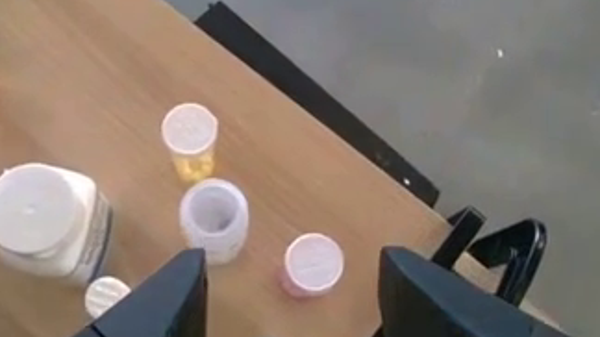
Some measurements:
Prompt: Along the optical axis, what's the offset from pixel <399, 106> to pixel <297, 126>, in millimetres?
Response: About -1142 mm.

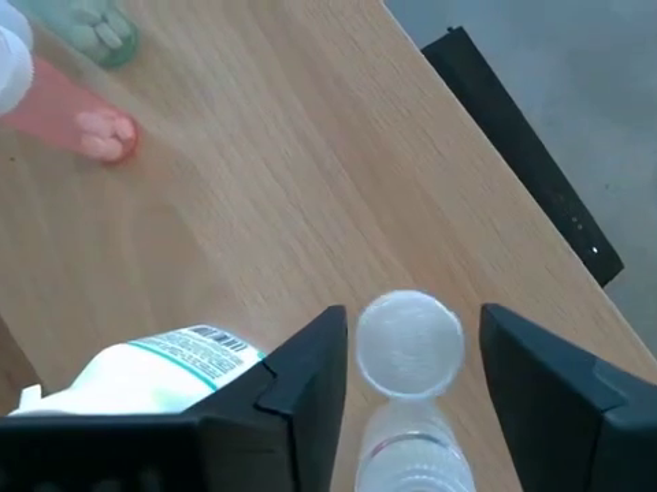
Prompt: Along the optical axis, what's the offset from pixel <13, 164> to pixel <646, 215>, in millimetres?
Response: About 892 mm.

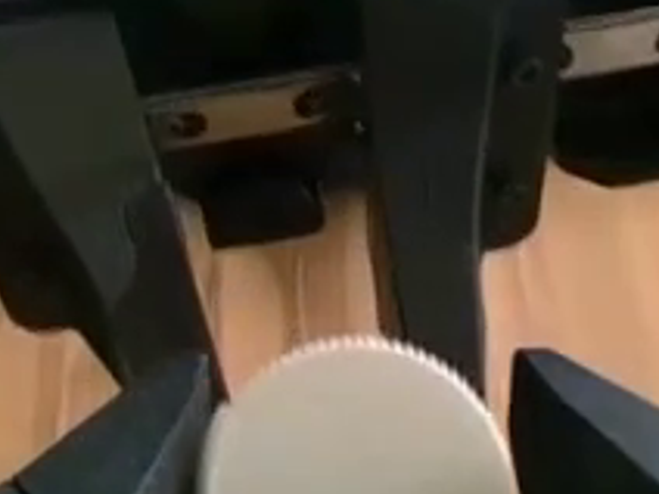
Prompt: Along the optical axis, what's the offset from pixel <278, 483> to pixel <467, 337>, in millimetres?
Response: About 38 mm.

